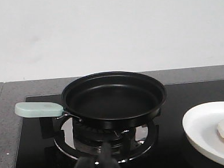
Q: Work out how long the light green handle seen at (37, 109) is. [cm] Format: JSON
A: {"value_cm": 6.4}
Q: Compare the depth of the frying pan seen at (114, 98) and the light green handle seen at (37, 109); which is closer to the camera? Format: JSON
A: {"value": "light green handle"}
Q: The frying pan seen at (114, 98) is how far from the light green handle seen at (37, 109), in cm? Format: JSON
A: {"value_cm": 17.4}
